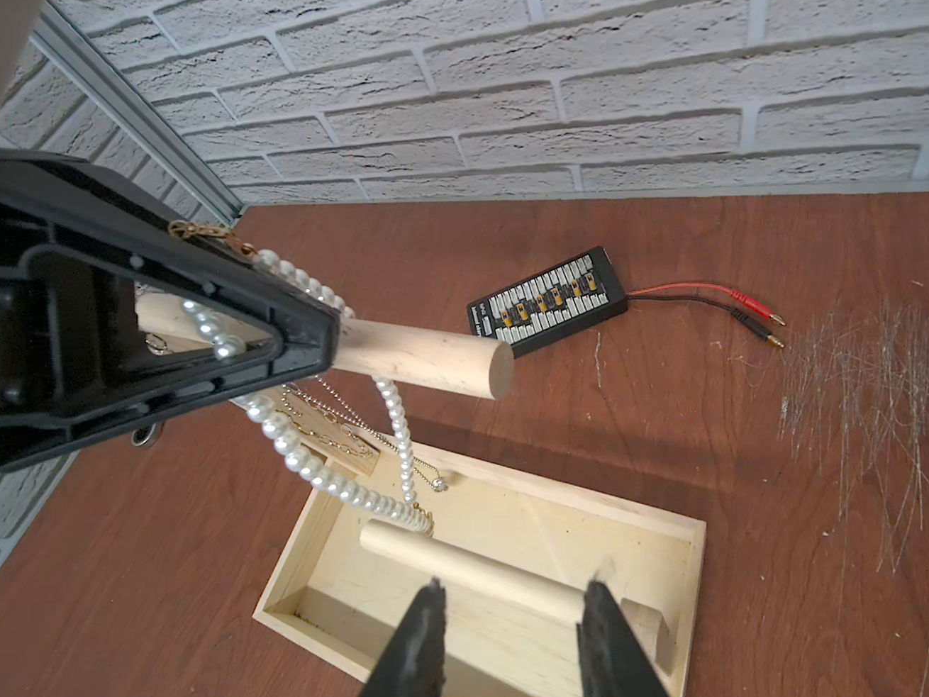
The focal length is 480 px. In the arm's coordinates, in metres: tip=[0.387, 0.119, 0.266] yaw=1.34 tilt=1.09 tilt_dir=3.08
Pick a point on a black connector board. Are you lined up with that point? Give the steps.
Black connector board: pixel (569, 298)
Where the gripper would land if lowered straight down: (641, 667)
Error right in the image ≈ -0.026 m
Error up in the image ≈ 0.265 m
Image right, in the arm's axes = (cos(yaw), sin(yaw)) = (cos(1.34), sin(1.34)) = (0.229, 0.973)
Image up, in the arm's axes = (-sin(yaw), cos(yaw)) = (-0.973, 0.229)
Move = error right × image right + error up × image up = -0.026 × (0.229, 0.973) + 0.265 × (-0.973, 0.229) = (-0.264, 0.035) m
Target = tip + move = (0.387, 0.119) + (-0.264, 0.035) = (0.123, 0.154) m
Distance to move = √((-0.264)² + 0.035²) = 0.266 m
Lined up (within 0.02 m)? 0.266 ≥ 0.02, so no
